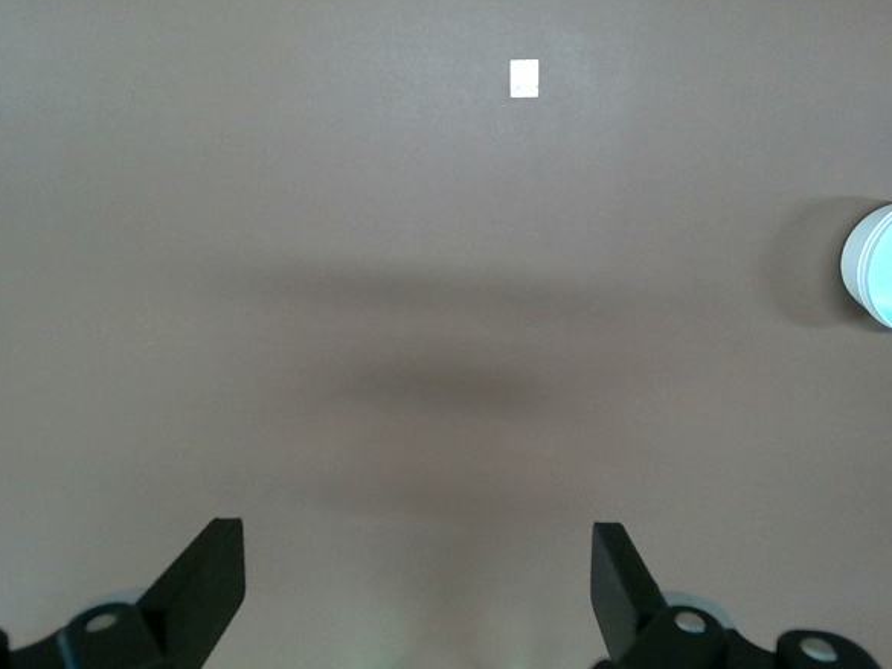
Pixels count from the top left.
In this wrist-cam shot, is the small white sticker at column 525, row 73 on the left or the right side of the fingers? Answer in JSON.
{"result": "right"}

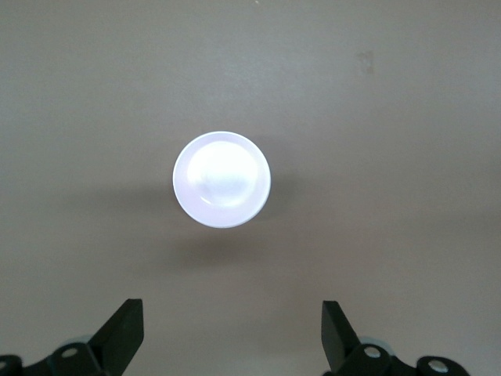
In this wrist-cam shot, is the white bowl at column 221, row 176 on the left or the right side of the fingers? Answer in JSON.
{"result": "left"}

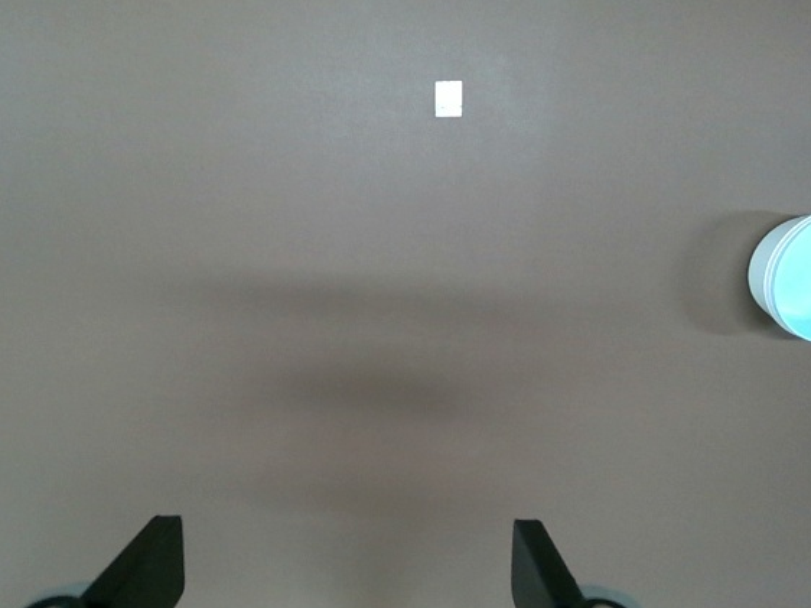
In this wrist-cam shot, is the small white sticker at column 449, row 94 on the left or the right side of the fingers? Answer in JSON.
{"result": "right"}

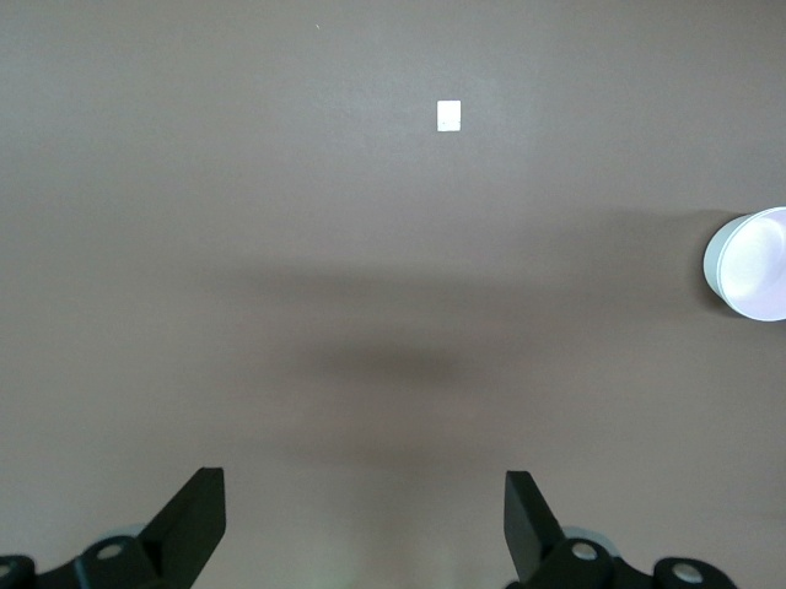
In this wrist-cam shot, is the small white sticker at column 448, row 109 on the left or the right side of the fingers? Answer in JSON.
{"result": "right"}

